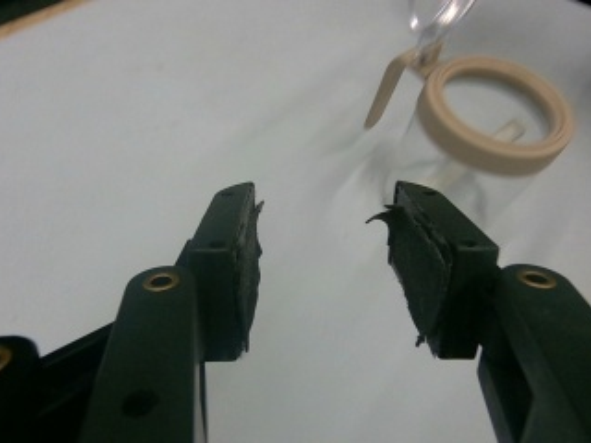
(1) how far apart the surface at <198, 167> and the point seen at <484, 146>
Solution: 0.186 m
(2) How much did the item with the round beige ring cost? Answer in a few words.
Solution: Can't tell from the photo
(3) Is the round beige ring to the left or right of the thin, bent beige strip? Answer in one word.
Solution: Right
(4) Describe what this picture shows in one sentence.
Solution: Two dark gripper fingers with ragged inner pads are held open over a white surface, with a clear item with a beige ring and part of another clear object in the upper right.
